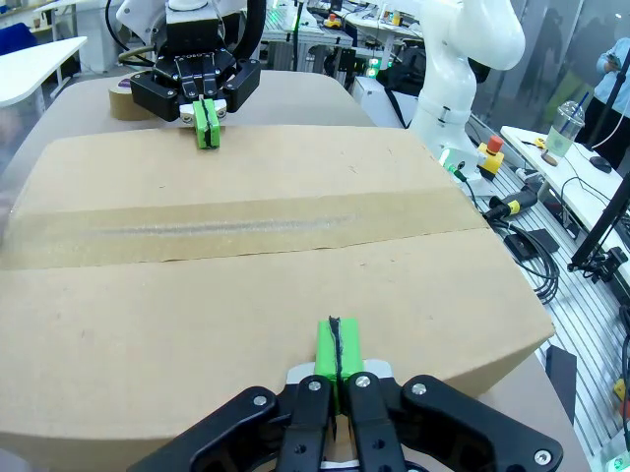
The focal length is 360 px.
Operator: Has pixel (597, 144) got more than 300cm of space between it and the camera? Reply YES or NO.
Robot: NO
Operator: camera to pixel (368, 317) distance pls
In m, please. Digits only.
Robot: 0.182
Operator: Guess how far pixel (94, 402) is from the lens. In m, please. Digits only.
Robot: 0.125
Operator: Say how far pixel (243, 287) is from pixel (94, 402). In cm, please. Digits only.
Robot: 9.6
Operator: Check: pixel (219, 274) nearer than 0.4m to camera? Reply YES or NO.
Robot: YES
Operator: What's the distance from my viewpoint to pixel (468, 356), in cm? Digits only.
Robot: 16.9
